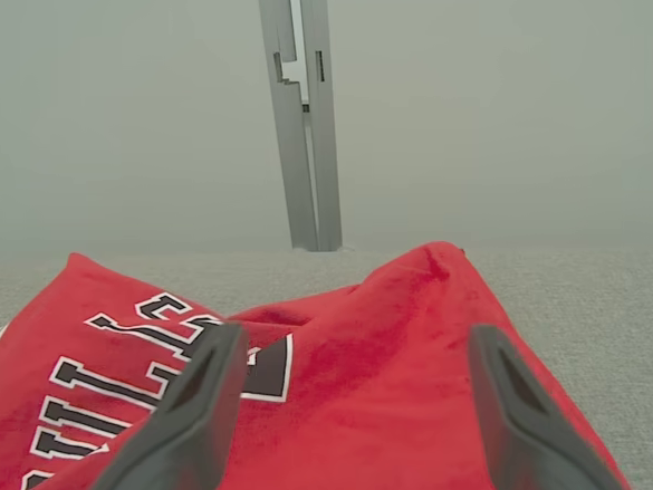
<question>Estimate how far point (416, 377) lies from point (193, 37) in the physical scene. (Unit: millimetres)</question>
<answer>Around 572 millimetres.</answer>
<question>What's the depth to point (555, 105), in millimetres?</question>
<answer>682 millimetres, roughly.</answer>
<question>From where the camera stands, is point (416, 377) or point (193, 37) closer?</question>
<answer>Going with point (416, 377).</answer>
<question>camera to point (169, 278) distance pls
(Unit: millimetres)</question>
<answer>The camera is 443 millimetres from point (169, 278).</answer>
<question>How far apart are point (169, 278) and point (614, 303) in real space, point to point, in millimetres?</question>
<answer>Straight line: 329 millimetres.</answer>
